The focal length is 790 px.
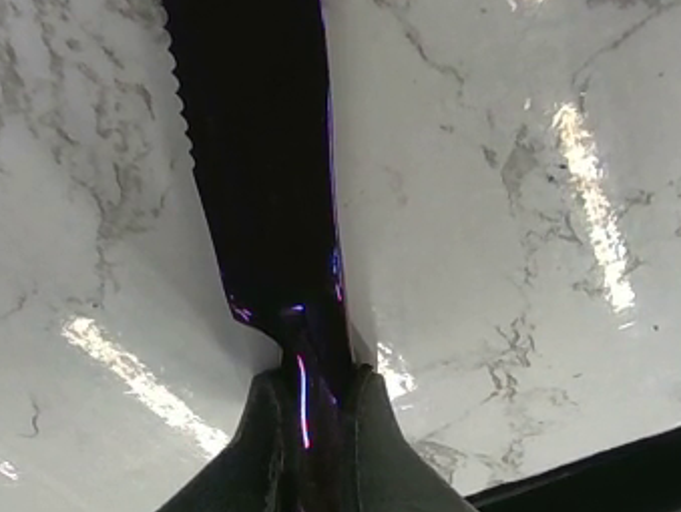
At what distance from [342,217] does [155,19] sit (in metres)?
0.041

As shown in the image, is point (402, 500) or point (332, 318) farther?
point (332, 318)

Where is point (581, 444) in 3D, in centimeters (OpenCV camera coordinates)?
(5.5, 4.3, 17.8)

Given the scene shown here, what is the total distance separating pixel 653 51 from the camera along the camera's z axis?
10.9 cm

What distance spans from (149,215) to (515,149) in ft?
0.181

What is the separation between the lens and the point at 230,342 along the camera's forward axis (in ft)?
0.458

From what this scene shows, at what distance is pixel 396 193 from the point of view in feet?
0.397

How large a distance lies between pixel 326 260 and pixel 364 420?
2.6 centimetres

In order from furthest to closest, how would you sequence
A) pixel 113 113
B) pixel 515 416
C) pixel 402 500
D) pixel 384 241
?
pixel 515 416, pixel 384 241, pixel 113 113, pixel 402 500

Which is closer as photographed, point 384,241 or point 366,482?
point 366,482

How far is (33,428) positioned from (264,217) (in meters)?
0.069

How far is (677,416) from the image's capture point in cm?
17.5

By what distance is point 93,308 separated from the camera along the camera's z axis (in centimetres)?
13.0

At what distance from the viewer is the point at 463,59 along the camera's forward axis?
0.349 feet

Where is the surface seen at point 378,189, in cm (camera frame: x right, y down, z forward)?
(0.6, -1.0, 12.0)

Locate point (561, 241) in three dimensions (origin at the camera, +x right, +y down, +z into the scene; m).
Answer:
(0.037, -0.002, 0.132)

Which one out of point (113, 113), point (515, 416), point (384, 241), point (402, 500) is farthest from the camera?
point (515, 416)

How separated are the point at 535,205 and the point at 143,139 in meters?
0.061

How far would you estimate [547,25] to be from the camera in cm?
10.4

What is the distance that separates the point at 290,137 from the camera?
0.361 ft

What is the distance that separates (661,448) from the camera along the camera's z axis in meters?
0.190
